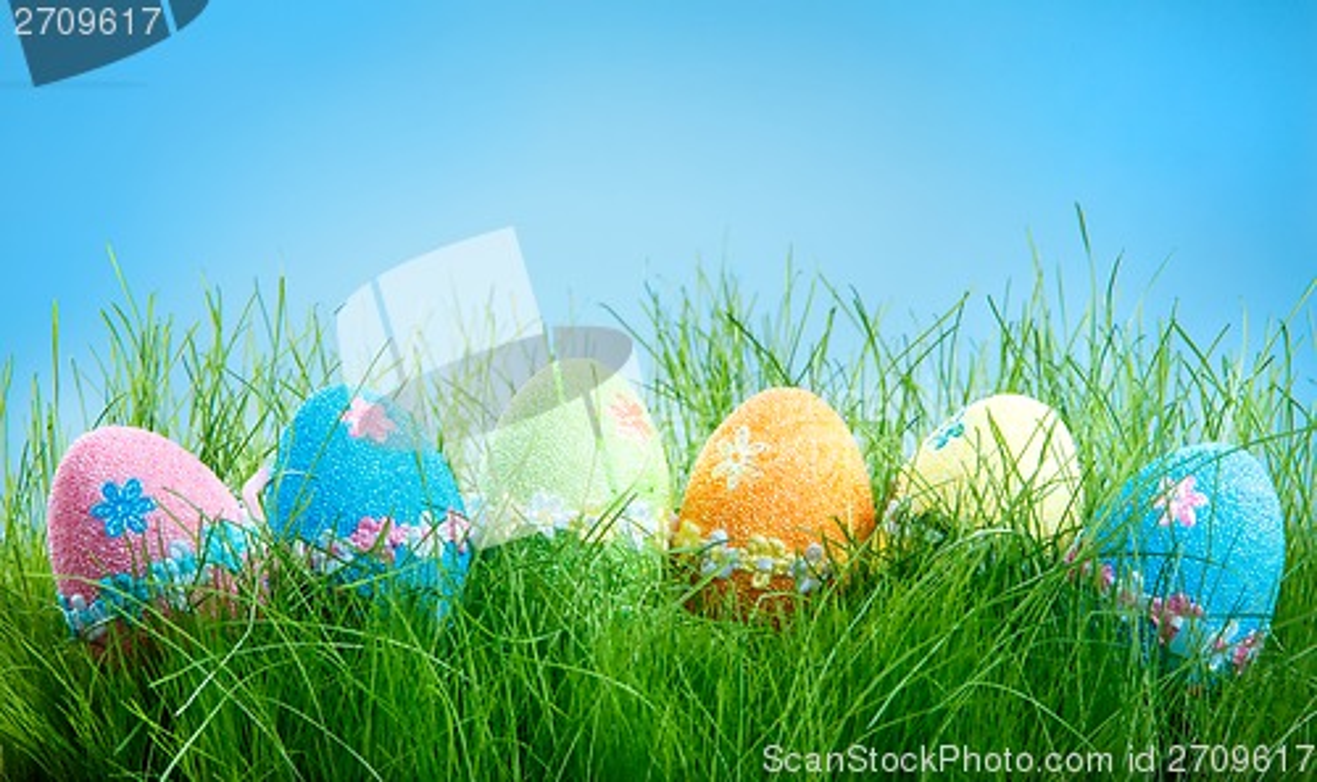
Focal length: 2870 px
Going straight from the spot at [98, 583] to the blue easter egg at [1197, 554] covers 10.2 in.
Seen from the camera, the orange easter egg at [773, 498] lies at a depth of 27.8 in.
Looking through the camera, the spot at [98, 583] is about 26.3 in away.
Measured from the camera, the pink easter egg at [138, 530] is 26.7 in away.
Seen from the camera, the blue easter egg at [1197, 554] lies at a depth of 26.7 in.
